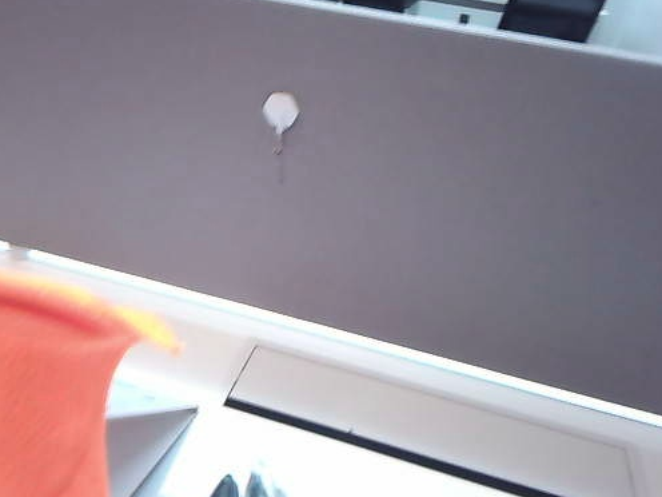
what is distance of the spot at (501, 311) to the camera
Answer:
around 584 mm
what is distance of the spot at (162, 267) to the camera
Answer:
around 661 mm
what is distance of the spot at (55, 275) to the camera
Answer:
around 696 mm
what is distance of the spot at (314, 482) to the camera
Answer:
around 505 mm
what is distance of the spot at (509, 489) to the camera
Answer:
around 529 mm
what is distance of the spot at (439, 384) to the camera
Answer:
around 627 mm
